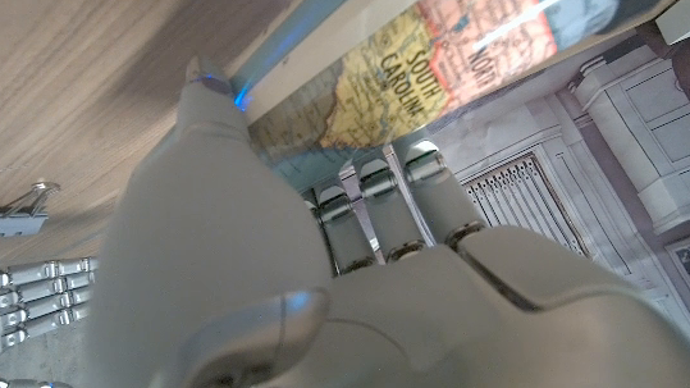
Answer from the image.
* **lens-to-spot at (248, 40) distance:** 0.190 m
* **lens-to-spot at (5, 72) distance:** 0.138 m
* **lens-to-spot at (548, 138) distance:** 0.523 m
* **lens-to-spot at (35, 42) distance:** 0.131 m
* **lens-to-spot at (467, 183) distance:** 0.553 m
